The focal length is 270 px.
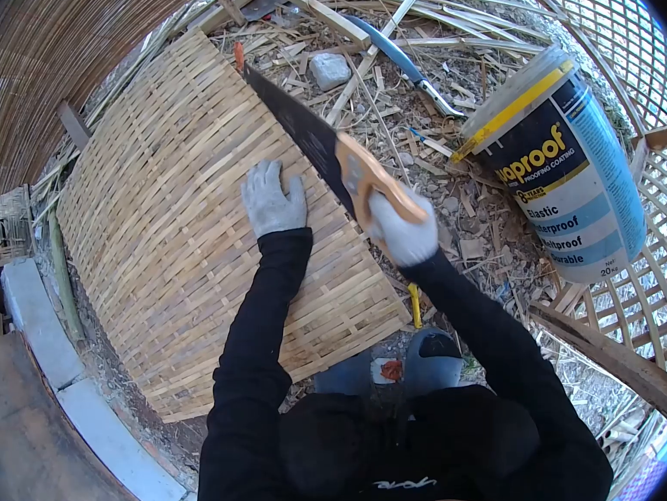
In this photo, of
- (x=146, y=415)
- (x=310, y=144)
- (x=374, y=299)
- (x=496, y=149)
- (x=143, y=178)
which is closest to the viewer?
(x=496, y=149)

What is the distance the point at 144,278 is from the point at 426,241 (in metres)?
0.69

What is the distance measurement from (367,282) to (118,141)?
804 mm

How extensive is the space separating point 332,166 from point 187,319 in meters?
0.49

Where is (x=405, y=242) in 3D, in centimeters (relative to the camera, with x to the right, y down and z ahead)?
(9.3, -1.0, 33.6)

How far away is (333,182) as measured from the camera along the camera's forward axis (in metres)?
0.44

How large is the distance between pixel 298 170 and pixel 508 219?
1.574 feet

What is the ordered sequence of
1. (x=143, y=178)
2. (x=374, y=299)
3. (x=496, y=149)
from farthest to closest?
(x=143, y=178) → (x=374, y=299) → (x=496, y=149)

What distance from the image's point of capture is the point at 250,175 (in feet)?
1.57

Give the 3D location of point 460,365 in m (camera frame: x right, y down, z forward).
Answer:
(0.292, 0.260, 0.516)

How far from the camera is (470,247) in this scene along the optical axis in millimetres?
510

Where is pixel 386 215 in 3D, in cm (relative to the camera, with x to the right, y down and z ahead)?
(6.9, -4.5, 34.0)

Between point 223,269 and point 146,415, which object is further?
point 146,415

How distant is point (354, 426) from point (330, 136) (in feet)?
1.73

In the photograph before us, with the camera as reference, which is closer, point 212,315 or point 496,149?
point 496,149

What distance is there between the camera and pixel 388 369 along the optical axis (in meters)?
0.55

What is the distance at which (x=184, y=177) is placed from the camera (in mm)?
531

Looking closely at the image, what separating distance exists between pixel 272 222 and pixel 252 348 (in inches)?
8.67

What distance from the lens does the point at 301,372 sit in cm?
53.0

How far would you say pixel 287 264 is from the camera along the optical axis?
0.44m

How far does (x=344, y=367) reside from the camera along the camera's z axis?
0.53 meters

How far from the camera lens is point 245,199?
48.3 cm

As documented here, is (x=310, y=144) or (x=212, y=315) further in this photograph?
(x=212, y=315)
